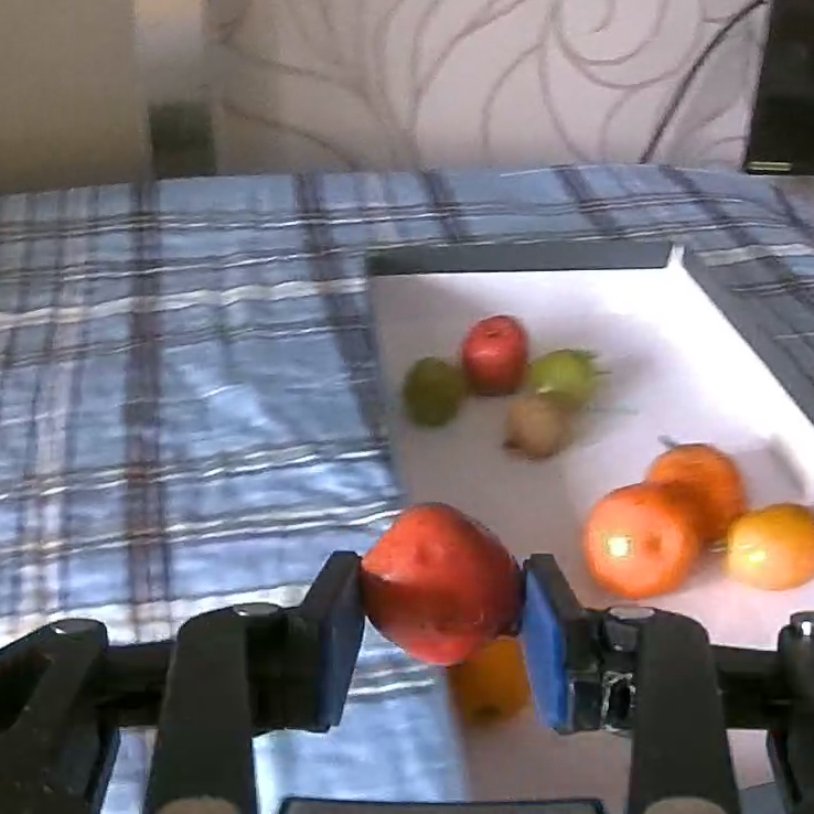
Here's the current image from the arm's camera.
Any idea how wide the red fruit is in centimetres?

2.8

